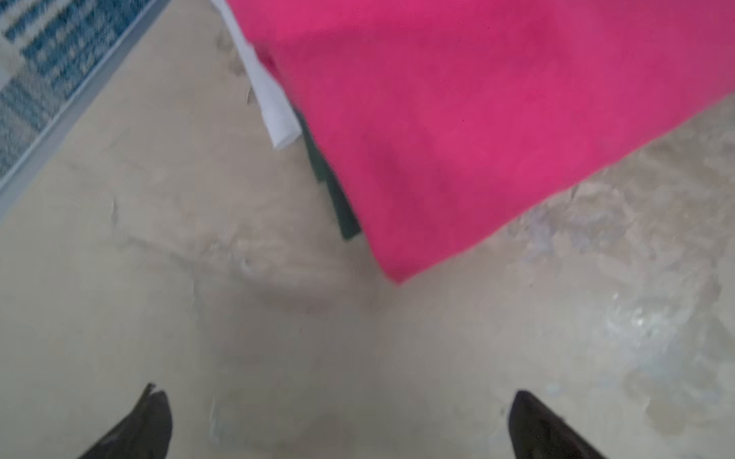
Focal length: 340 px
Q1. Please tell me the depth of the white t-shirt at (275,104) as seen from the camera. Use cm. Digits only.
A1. 19

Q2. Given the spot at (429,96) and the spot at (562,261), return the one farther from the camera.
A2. spot at (562,261)

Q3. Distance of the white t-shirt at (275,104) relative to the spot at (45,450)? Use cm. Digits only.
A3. 18

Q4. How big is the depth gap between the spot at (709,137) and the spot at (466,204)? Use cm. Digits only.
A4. 8

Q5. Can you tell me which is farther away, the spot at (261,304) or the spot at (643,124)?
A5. spot at (261,304)

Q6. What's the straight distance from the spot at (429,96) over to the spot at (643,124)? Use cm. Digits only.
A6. 7

